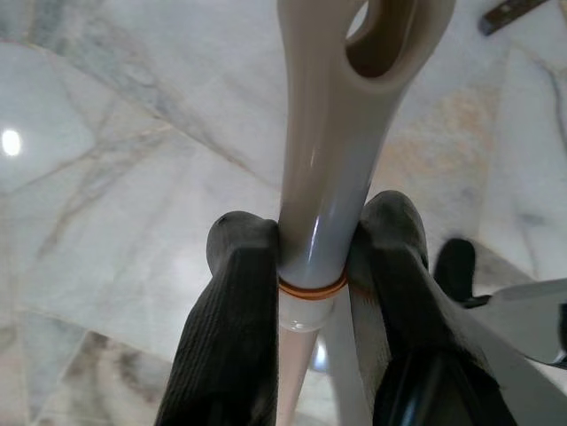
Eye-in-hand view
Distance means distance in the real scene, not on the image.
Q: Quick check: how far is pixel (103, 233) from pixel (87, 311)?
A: about 5.6 in
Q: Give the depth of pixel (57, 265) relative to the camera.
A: about 25.0 in
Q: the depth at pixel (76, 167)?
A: about 24.5 in
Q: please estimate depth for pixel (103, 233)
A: about 24.9 in
